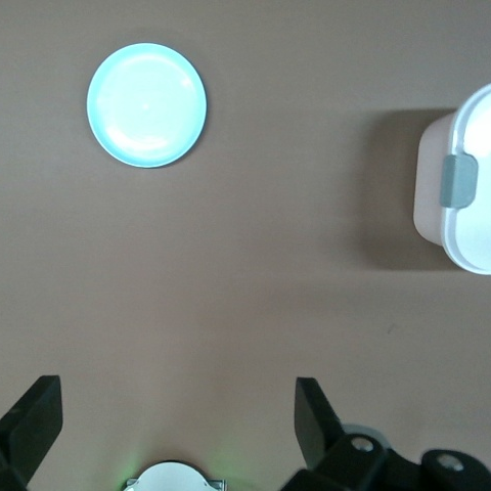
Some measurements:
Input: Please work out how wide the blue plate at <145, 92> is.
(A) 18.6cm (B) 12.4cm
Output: A
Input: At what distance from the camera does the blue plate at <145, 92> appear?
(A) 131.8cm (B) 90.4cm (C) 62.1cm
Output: C
